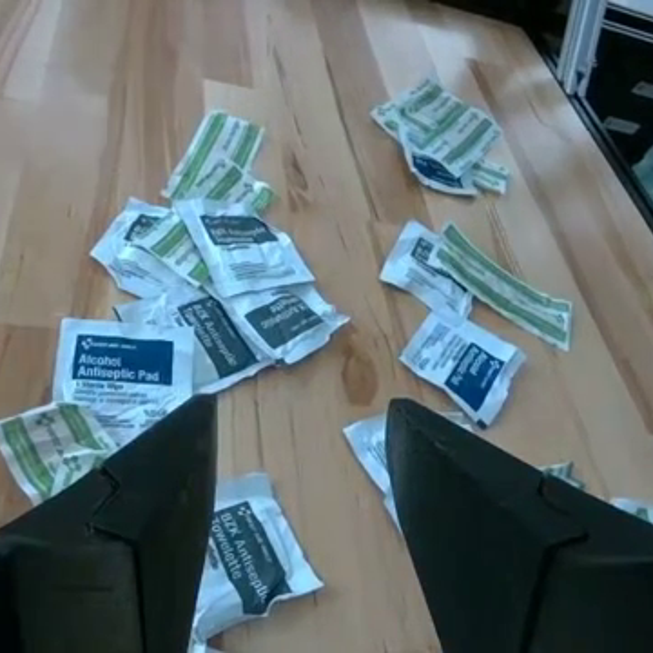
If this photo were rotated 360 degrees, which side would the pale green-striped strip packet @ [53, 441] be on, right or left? Left.
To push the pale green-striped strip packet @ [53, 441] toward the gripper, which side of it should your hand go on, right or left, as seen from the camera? Left.
